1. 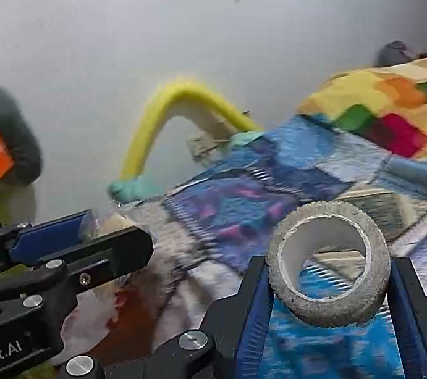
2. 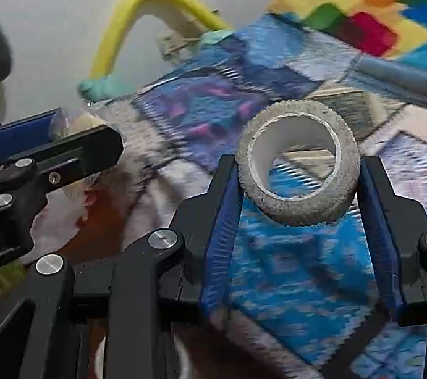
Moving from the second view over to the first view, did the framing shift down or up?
Up
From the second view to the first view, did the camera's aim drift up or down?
Up
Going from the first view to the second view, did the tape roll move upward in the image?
Yes
